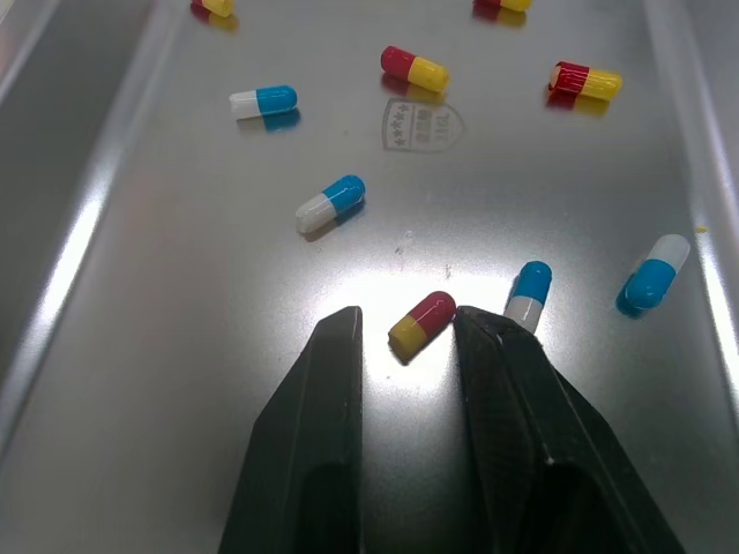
1. From the image, estimate how long the red-yellow capsule really is. Give it in cm.
1.8 centimetres
2. From this vantage point, how far off is the red-yellow capsule in cm?
10.0 centimetres
